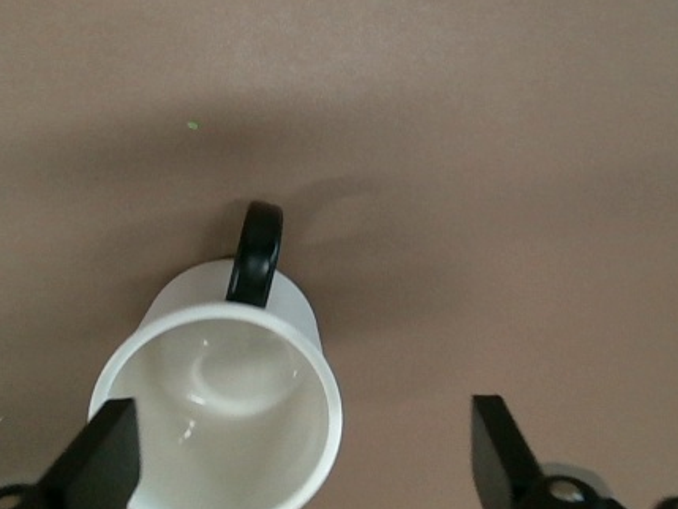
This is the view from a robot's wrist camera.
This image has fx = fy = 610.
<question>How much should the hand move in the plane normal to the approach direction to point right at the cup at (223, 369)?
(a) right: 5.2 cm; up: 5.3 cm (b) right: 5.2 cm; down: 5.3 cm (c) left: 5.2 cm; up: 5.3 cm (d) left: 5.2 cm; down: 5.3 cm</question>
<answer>d</answer>
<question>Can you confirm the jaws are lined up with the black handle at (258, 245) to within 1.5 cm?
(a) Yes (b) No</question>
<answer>b</answer>
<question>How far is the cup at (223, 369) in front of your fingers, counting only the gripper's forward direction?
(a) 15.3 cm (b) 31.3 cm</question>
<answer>a</answer>
